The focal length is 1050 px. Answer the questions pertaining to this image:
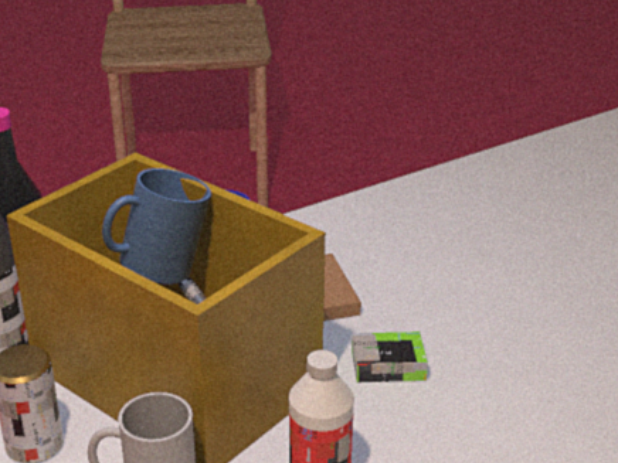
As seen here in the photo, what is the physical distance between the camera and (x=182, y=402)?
105.8cm

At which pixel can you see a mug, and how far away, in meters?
[153,462], 1.020 meters

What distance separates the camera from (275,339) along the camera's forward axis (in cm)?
113.2

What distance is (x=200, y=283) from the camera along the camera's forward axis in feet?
4.27

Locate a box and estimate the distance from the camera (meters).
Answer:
(389, 357), 1.260 meters

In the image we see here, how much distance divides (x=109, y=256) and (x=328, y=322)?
0.970 feet

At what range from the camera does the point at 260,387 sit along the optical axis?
114.0 centimetres

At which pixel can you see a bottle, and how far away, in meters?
(321, 429), 1.047 meters

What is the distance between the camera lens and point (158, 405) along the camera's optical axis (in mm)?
1074

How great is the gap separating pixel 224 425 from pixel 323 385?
0.14m

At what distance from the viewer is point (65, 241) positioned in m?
1.12

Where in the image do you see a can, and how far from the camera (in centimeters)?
(26, 402), 108.5 centimeters

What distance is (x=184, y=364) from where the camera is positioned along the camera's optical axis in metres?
1.05

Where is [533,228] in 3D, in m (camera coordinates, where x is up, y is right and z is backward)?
(0.004, 0.330, -1.575)

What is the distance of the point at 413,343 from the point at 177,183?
1.134 feet

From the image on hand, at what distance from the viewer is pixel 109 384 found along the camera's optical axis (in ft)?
3.84

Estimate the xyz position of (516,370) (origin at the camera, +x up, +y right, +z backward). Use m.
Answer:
(-0.169, 0.252, -1.289)
